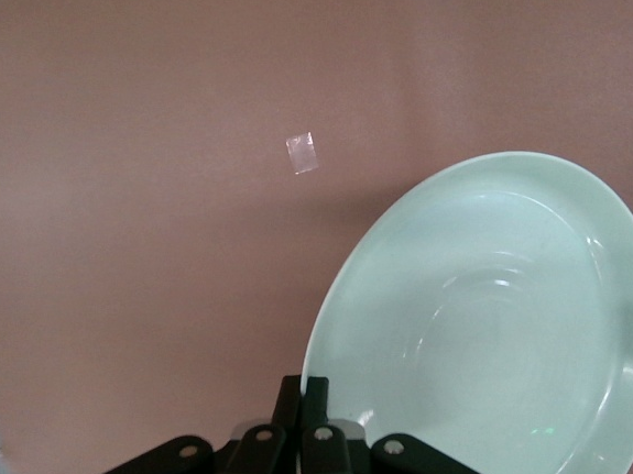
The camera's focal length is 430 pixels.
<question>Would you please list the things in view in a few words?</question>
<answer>Pale plate, black gripper, small clear square, brownish-pink surface</answer>
<question>Give me the range from the camera to the spot at column 52, row 100. (in centimetres) Round it. Reply in plain English.</question>
<answer>Estimated at 48 cm.</answer>
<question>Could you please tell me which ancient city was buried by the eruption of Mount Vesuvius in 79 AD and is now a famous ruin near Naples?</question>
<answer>Pompeii</answer>
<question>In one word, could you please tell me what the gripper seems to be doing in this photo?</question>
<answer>Grasping</answer>
<question>depth from camera for the green plate at column 493, row 322
(in centimetres) Round it. Reply in plain English.</question>
<answer>It's roughly 17 cm from the lens.</answer>
<question>Tell me the distance from the camera to the spot at column 523, row 419. (in centimetres) Round it. Reply in plain English.</question>
<answer>The camera is 18 cm from the spot at column 523, row 419.</answer>
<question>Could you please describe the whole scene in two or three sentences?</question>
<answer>A black gripper at the bottom of the view has its fingers at the rim of a pale, glossy, greenish-white plate. Behind them is a plain brownish-pink surface with a small, clear, shiny square piece on it.</answer>
